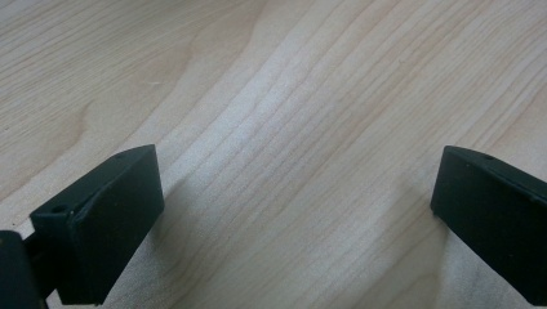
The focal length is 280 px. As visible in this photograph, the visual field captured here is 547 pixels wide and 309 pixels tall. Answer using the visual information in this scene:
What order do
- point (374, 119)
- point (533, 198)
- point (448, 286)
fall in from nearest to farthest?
point (533, 198) < point (448, 286) < point (374, 119)

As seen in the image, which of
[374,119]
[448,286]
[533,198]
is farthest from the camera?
[374,119]

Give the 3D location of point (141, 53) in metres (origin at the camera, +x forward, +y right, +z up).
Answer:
(0.159, -0.076, 0.058)

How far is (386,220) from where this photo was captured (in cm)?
12.1

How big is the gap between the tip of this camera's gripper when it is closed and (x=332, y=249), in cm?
3.6

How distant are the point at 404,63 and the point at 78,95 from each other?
178mm

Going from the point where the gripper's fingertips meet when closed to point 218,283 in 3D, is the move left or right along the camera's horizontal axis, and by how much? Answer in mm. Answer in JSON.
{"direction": "left", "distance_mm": 32}

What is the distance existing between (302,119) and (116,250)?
0.10 metres

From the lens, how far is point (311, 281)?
11.2 centimetres

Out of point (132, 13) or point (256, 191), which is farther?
point (132, 13)

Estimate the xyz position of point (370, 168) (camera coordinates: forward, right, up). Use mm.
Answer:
(131, 45, -6)

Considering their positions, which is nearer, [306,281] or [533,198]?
[533,198]

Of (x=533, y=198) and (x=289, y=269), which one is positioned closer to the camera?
(x=533, y=198)

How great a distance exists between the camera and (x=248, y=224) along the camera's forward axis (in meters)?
0.12

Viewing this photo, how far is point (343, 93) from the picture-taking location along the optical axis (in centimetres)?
14.7

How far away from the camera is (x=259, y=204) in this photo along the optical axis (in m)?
0.12

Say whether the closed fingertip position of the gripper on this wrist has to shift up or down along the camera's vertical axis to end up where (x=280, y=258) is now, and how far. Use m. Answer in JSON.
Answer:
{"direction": "down", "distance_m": 0.035}

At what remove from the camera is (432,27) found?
16.5cm

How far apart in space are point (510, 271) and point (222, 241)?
9.5cm

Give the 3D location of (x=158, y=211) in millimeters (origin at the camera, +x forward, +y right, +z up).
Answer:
(91, -38, -19)

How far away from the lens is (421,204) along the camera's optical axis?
0.407ft

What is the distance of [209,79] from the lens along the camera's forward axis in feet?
0.49

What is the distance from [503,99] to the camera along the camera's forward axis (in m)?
0.14

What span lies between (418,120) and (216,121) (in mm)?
102

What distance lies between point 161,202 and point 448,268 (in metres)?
0.12

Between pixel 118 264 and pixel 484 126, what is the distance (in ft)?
0.54

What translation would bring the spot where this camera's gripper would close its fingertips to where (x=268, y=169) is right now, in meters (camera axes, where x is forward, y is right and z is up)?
(0.017, -0.012, 0.001)
